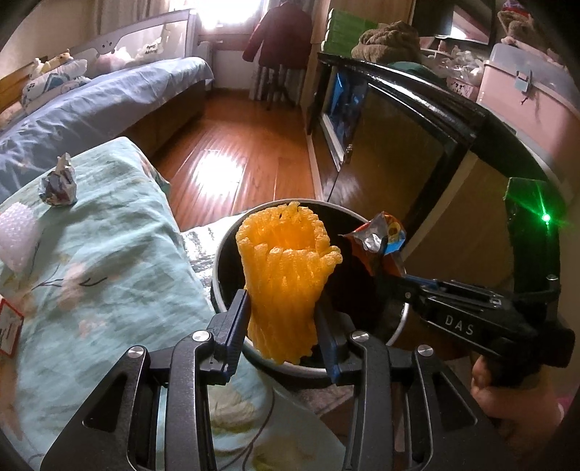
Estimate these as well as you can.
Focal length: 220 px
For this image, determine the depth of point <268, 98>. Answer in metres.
about 2.010 m

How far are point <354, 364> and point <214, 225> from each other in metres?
about 0.515 m

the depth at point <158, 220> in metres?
about 0.178 m

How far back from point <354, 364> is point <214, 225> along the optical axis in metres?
about 0.474 m

